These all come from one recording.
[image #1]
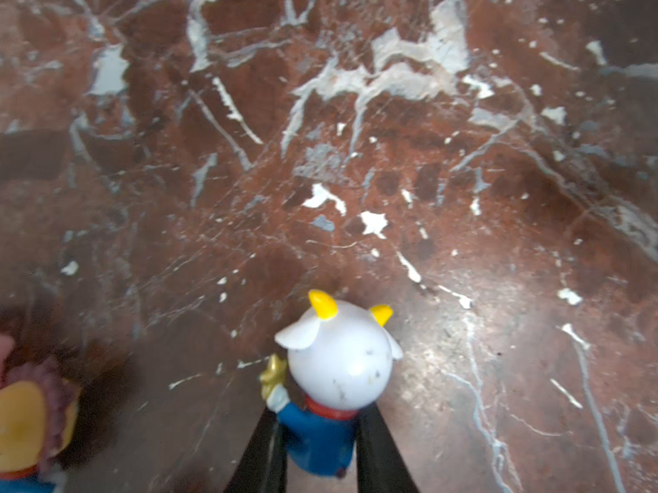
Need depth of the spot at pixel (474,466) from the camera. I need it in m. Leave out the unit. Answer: 0.117
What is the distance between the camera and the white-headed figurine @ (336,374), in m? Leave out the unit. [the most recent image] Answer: 0.072
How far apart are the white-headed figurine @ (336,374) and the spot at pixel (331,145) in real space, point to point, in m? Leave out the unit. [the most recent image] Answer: 0.082
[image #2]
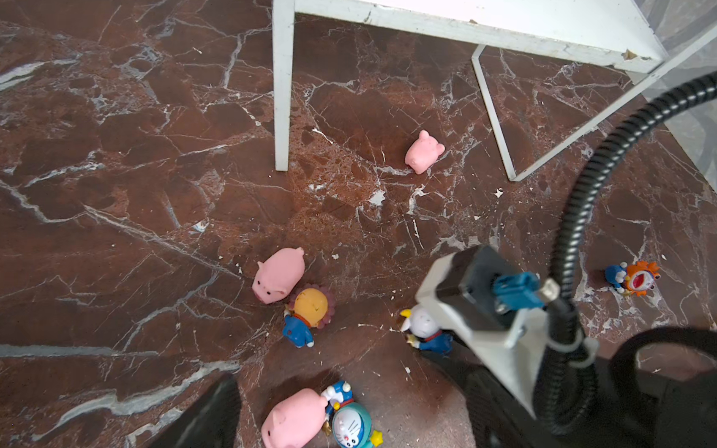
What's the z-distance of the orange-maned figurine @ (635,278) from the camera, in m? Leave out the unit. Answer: 0.328
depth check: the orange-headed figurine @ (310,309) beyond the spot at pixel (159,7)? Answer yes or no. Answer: No
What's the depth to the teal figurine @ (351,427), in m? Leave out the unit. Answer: 0.200
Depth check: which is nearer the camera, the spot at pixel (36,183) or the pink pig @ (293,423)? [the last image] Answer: pink pig @ (293,423)
